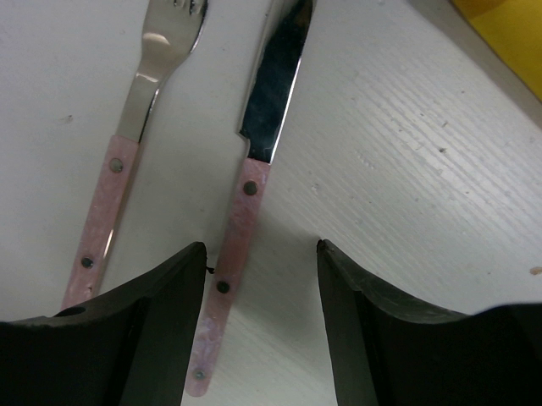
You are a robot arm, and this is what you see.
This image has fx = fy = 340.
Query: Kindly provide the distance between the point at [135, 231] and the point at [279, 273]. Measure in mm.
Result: Approx. 69 mm
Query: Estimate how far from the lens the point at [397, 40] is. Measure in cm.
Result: Approx. 13.5 cm
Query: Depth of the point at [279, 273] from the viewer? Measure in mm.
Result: Approx. 153 mm
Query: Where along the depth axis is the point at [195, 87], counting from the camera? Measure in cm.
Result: Approx. 14.1 cm
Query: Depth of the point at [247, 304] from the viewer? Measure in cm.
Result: Approx. 15.6 cm
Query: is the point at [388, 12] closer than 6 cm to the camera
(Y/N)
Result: N
